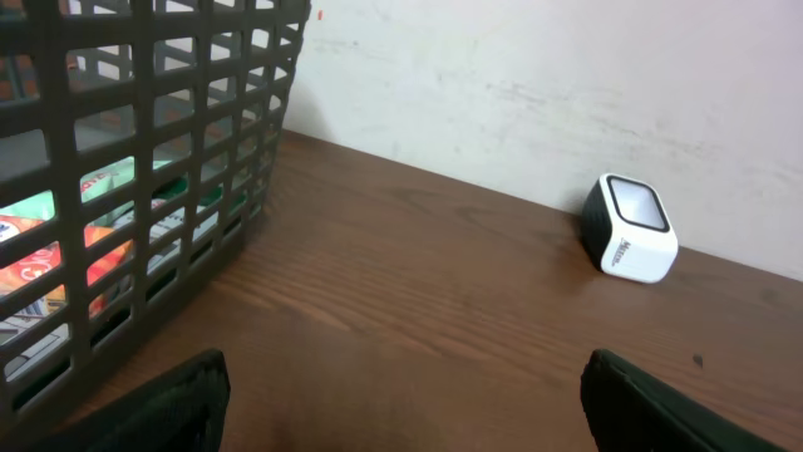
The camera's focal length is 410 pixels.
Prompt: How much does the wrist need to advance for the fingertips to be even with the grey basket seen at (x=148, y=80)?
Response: 10.1 centimetres.

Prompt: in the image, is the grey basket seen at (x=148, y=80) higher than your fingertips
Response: Yes.

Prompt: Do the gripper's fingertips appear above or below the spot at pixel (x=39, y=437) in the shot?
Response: Above.

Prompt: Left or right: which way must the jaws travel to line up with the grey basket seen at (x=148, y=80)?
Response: Left.

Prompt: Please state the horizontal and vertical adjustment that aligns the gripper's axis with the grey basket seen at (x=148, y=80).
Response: 10.3 centimetres to the left, then 5.3 centimetres up.

